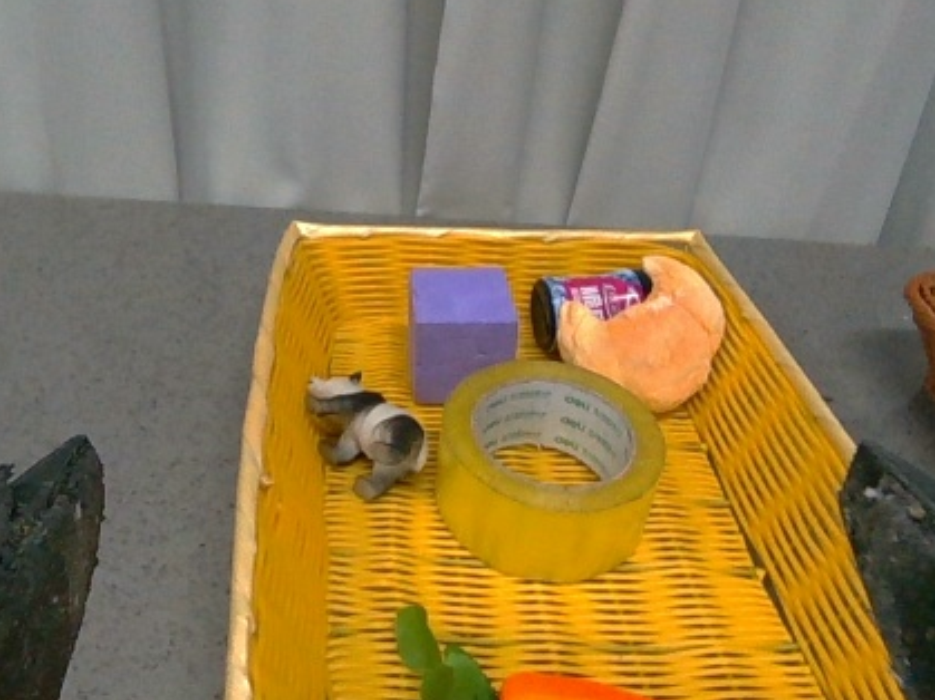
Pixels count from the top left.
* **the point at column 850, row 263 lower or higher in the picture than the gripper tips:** higher
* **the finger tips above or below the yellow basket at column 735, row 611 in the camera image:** above
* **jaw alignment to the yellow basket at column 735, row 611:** 0.156 m right / 0.263 m down
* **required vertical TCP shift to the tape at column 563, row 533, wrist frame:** 0.224 m down
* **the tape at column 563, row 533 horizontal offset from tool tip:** 0.073 m right
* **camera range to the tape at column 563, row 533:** 0.404 m
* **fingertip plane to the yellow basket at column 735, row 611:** 0.207 m
